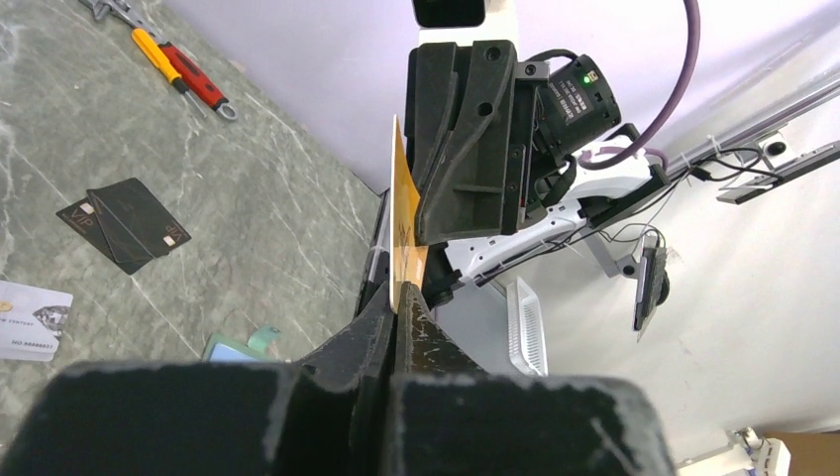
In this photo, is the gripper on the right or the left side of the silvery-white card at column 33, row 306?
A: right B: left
A: right
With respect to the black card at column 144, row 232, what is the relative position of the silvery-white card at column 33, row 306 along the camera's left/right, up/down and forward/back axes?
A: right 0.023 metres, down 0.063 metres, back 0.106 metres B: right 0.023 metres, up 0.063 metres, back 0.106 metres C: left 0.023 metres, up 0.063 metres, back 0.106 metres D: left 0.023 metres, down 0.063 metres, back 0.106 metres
D: left 0.023 metres, down 0.063 metres, back 0.106 metres
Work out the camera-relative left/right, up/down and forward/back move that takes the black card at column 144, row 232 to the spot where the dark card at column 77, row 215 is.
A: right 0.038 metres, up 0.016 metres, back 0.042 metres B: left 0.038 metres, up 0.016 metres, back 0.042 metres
B: left 0.038 metres, up 0.016 metres, back 0.042 metres
